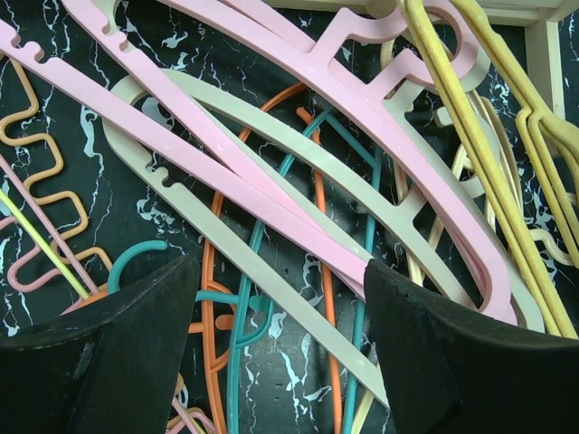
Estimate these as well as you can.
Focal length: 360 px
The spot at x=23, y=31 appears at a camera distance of 0.27 meters.
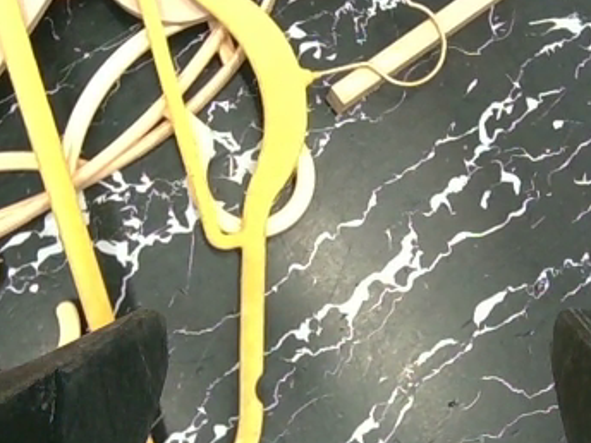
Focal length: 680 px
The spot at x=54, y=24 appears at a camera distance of 0.39 meters.
